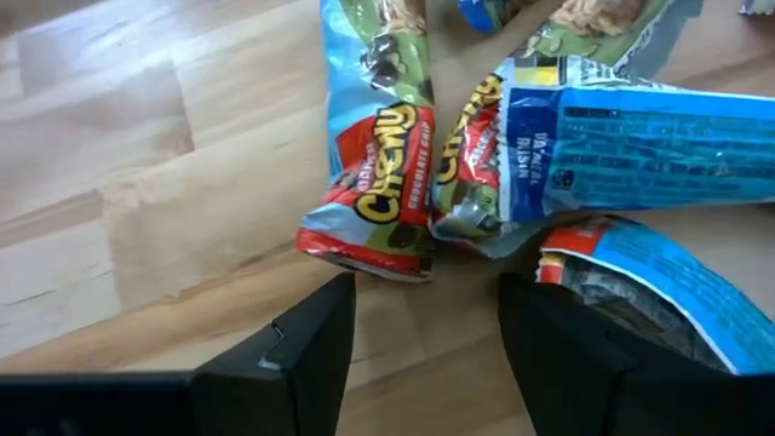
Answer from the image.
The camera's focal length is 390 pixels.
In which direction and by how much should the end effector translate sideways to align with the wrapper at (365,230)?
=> 1.6 cm to the left
